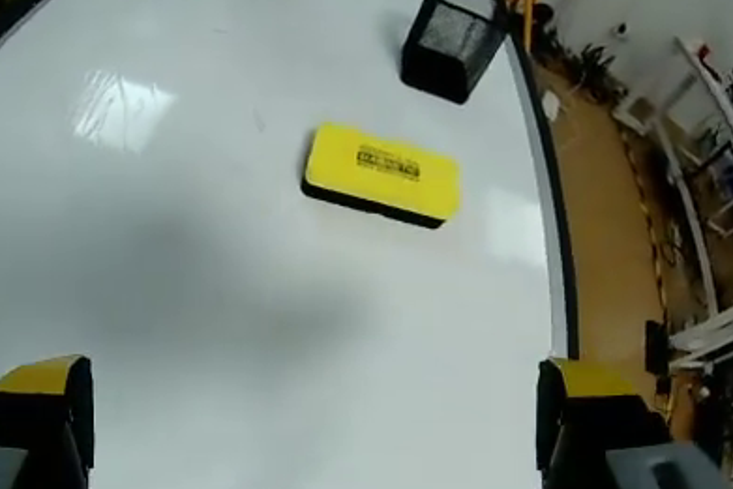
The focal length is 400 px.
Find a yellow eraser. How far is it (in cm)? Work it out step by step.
Position in the image: (362, 171)
Edge pixels: (310, 156), (458, 197)
Apparent size = √((458 - 310)² + (197 - 156)²) = 154 px
Physical size ≈ 11.0 cm
Depth = focal length · physical size / apparent size = 400 · 11.0 / 154 = 28.6 cm
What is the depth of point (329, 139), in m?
0.272
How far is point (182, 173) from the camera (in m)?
0.265
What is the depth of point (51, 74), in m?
0.289
